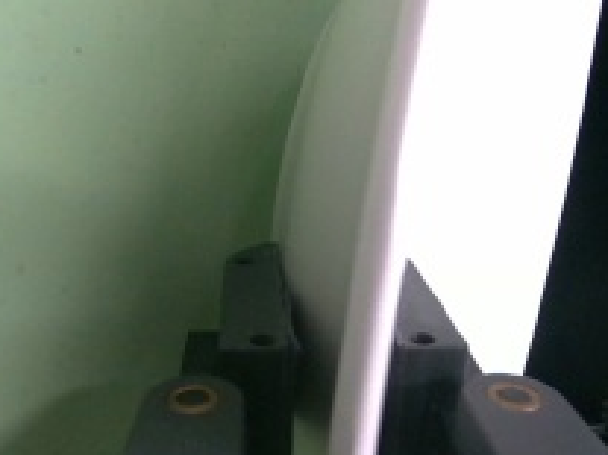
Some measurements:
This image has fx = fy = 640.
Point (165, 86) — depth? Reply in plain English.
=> The distance from the camera to point (165, 86) is 3.9 inches.
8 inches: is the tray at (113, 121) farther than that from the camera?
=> No
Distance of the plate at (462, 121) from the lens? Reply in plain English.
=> In this image, the depth of the plate at (462, 121) is roughly 7.5 inches.
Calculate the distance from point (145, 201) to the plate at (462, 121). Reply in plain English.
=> The distance from point (145, 201) to the plate at (462, 121) is 4.7 inches.
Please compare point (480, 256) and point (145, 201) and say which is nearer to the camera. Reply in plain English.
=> Between point (480, 256) and point (145, 201), the one that comes first in depth is point (145, 201).
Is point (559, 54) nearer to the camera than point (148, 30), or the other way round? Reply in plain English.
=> Checking point (148, 30) against point (559, 54), the one with less depth is point (148, 30).
